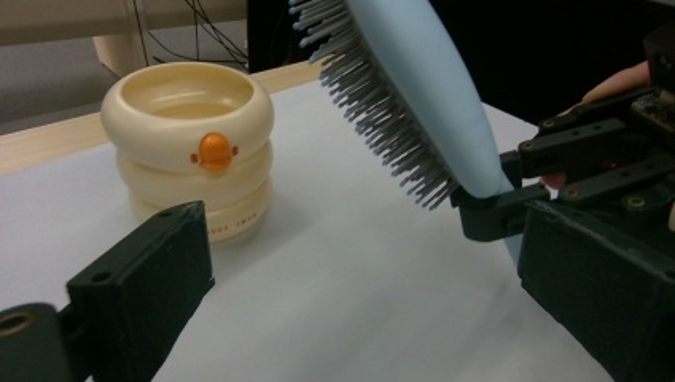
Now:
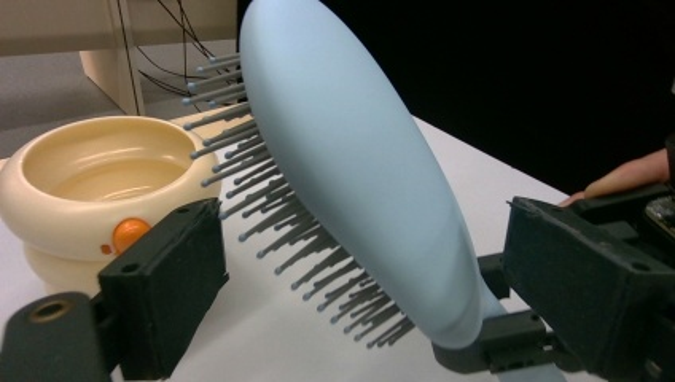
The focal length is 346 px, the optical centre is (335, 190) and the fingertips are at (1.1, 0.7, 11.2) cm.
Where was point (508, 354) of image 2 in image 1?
[521, 215]
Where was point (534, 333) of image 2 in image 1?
[540, 197]
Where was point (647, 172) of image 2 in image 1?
[634, 77]
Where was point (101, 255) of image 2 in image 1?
[190, 164]
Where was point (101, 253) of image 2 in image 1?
[190, 162]
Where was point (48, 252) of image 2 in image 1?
[144, 163]
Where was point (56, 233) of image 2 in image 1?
[154, 145]
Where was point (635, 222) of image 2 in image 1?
[624, 117]
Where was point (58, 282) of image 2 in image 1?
[149, 195]
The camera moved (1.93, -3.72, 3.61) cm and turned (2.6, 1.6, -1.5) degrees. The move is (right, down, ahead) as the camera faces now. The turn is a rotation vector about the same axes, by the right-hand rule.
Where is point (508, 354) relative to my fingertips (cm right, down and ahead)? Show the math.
Match in image 1: (521, 215)
Lens distortion: small
Corrected for the turn = (521, 215) rotated by (-2.6, -1.6, 1.5) degrees = (509, 235)
Disparity in y = 235 - 354 = -119 px
Pixels from centre = 235 - 190 = 45 px
Depth = (focal length · move down - pixels from centre · move ahead) / disparity = (346 · (-3.72) - 45 · 3.61) / (-119) = (-1287.12 - 162.45) / (-119) = -1449.57 / (-119) = 12.2 cm
Right of the camera = (x - centre x) · depth / focal length = (508 - 335) · 12.2 / 346 = 6.1 cm
Down from the camera = (y - centre y) · depth / focal length = (354 - 190) · 12.2 / 346 = 5.8 cm
From the fingertips = (right, down, depth) - fingertips = (6.1, 5.8, 12.2) - (1.1, 0.7, 11.2) = (5.0, 5.1, 1.0) cm
Between the fingers? no
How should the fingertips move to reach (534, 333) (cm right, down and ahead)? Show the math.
Match in image 1: (540, 197)
Lens distortion: small
Corrected for the turn = (540, 197) rotated by (-2.6, -1.6, 1.5) degrees = (527, 218)
Disparity in y = 218 - 333 = -115 px
Pixels from centre = 218 - 190 = 28 px
Depth = (focal length · move down - pixels from centre · move ahead) / disparity = (346 · (-3.72) - 28 · 3.61) / (-115) = (-1287.12 - 101.08) / (-115) = -1388.2 / (-115) = 12.1 cm
Right of the camera = (x - centre x) · depth / focal length = (534 - 335) · 12.1 / 346 = 7.0 cm
Down from the camera = (y - centre y) · depth / focal length = (333 - 190) · 12.1 / 346 = 5.0 cm
From the fingertips = (right, down, depth) - fingertips = (7.0, 5.0, 12.1) - (1.1, 0.7, 11.2) = (5.9, 4.3, 0.9) cm
Between the fingers? no
